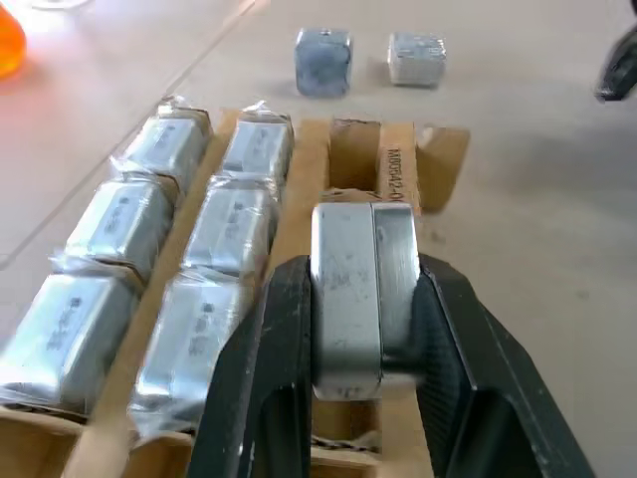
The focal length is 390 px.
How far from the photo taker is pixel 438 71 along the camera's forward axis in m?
0.293

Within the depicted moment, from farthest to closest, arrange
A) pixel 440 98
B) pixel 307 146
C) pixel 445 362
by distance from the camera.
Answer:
pixel 440 98 → pixel 307 146 → pixel 445 362

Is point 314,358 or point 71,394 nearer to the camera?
point 314,358

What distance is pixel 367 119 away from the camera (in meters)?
0.276

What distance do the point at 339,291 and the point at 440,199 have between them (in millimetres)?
154

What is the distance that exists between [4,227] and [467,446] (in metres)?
0.244

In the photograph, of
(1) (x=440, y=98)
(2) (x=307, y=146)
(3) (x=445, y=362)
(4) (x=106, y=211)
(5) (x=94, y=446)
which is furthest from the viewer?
(1) (x=440, y=98)

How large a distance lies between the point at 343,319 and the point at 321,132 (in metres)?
0.149

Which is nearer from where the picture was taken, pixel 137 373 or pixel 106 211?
pixel 137 373

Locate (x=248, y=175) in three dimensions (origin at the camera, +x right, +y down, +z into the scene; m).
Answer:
(-0.030, -0.027, 0.167)

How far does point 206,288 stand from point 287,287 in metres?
0.067

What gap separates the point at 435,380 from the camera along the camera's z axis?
0.221ft

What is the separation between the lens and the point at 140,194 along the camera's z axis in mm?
160

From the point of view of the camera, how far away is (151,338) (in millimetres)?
130

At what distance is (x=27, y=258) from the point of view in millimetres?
194

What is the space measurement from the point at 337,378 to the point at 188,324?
68 mm

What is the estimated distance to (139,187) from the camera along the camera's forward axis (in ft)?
0.533

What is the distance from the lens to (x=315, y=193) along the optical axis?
179 mm

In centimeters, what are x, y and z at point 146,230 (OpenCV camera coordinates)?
(-6.8, -0.3, 15.5)

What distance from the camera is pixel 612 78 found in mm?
207

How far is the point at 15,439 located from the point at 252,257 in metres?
0.092

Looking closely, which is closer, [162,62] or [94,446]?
[94,446]

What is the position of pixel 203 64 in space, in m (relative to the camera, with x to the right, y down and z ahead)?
(-0.095, -0.143, 0.319)
